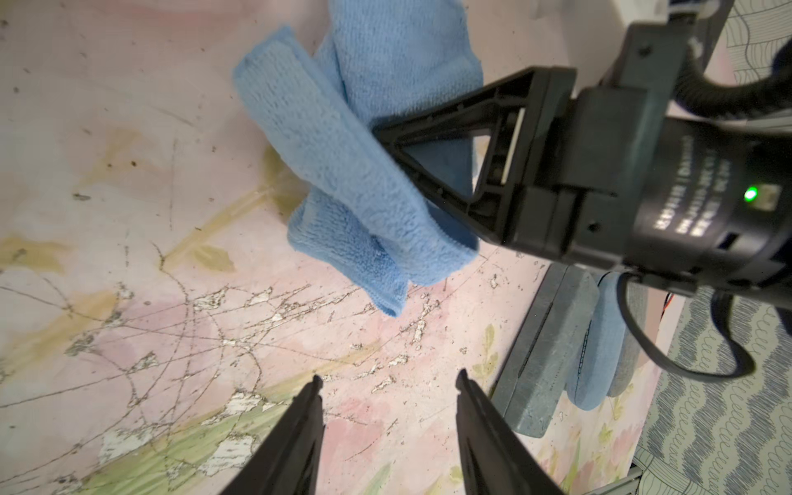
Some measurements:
Counting only the direction the gripper points, the blue cloth @ column 394, row 62 is ahead of the jaw tips by 9.3 cm.
The sideways and vertical offset from the gripper's axis to the blue cloth @ column 394, row 62 is 0.2 cm right and 10.0 cm up.
